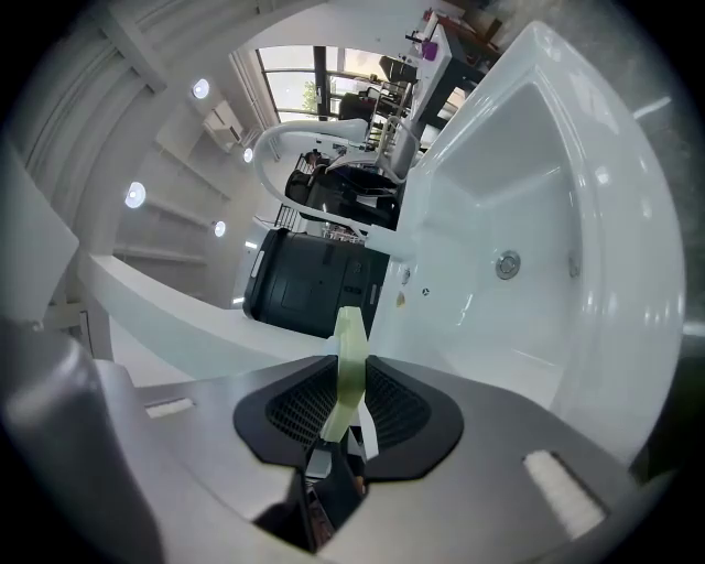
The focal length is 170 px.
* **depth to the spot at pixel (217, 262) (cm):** 433.2
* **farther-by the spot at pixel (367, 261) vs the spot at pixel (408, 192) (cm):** 40.2
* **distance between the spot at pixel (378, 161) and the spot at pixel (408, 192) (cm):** 70.2
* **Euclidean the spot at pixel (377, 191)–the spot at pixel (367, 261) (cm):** 71.0
